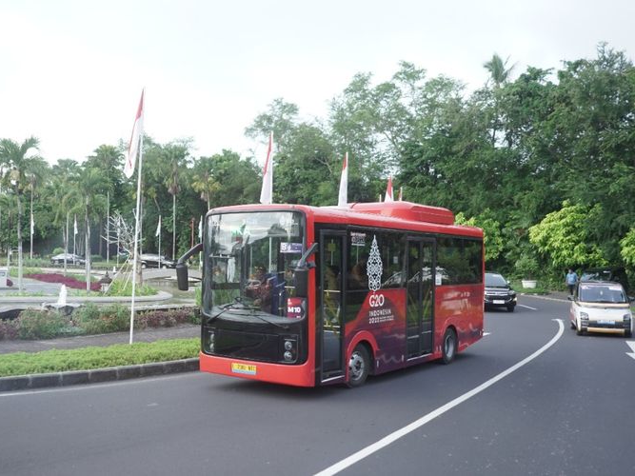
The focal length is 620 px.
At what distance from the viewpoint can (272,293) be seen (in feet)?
29.8

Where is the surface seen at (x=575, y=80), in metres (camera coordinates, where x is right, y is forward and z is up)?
(17.19, 41.41, 10.50)

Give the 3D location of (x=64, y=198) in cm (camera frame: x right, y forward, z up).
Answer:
(-2195, 5418, 343)

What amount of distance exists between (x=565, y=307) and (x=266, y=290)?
87.4ft

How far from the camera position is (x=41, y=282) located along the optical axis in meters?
39.2

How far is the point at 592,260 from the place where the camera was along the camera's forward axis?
132 feet

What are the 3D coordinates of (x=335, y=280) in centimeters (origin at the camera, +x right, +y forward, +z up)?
(28, 949, -65)

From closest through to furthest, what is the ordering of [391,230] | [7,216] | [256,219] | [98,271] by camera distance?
[256,219], [391,230], [98,271], [7,216]

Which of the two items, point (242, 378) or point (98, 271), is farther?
point (98, 271)

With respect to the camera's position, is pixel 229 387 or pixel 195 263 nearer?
pixel 229 387

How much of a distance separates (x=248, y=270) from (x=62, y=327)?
7.53 meters

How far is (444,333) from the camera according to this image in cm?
1290

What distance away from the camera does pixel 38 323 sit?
14059mm

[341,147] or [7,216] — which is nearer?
[341,147]

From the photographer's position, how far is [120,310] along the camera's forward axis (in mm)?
15949

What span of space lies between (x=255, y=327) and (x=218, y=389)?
1.37 m

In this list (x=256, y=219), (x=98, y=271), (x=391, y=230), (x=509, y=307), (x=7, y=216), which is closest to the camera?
(x=256, y=219)

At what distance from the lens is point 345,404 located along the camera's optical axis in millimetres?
8927

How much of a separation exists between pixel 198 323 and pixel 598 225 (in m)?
28.9

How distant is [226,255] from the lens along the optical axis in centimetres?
949

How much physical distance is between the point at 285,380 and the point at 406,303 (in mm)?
3397

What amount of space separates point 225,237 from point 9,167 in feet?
84.3

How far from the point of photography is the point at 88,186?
38.3 metres
